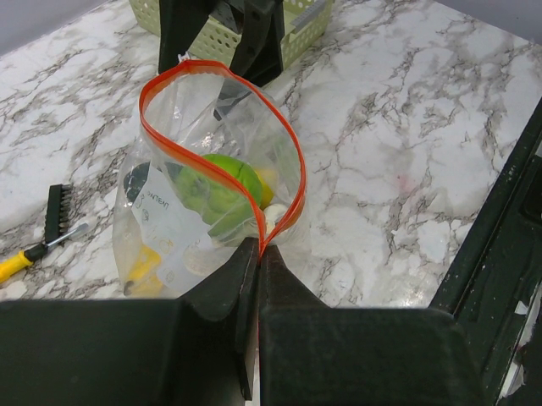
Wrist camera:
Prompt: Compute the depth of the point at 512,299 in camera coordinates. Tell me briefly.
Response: Looks like 36.6 cm.

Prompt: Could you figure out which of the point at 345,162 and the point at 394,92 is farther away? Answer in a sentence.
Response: That's the point at 394,92.

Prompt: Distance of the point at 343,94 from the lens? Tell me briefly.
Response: Depth: 50.6 cm.

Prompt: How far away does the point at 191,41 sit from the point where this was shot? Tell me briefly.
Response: 32.5 cm or so.

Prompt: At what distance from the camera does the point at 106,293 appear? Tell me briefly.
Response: Somewhere near 35.3 cm.

